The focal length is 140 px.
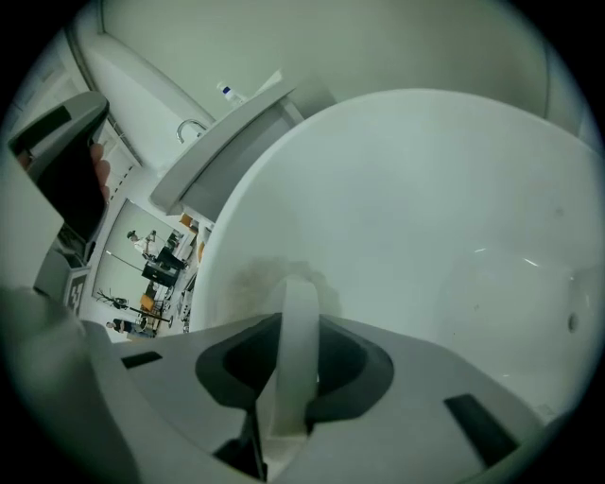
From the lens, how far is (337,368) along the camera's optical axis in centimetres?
7.1

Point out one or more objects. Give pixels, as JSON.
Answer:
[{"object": "white bathtub", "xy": [426, 189]}]

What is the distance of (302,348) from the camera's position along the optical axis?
90 mm

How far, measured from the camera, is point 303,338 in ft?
0.308

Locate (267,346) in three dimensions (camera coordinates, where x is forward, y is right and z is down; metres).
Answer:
(0.084, -0.023, 0.070)

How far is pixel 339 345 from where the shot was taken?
0.243ft

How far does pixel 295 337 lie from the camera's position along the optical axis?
94 mm

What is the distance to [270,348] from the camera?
0.088 m

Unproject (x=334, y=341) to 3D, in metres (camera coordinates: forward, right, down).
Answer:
(0.081, 0.022, 0.063)

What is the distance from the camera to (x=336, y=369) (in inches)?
2.78

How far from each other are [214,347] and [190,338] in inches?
0.64

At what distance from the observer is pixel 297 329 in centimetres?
9.7
